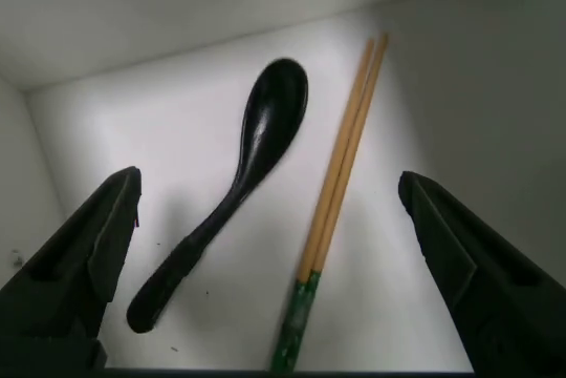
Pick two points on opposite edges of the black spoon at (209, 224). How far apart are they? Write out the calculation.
Real size ≈ 16.8 cm
Edges: (150, 330), (299, 66)
Size in pixels = √((299 - 150)² + (330 - 66)²) = 303 px
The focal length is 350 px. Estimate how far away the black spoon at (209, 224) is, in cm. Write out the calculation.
Distance from the camera = focal length · real size / size in pixels = 350 · 16.8 / 303 = 19.4 cm
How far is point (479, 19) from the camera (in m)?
0.226
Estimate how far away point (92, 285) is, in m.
0.083
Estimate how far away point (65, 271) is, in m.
0.077
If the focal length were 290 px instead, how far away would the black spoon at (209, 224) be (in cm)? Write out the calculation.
Distance from the camera = focal length · real size / size in pixels = 290 · 16.8 / 303 = 16.1 cm
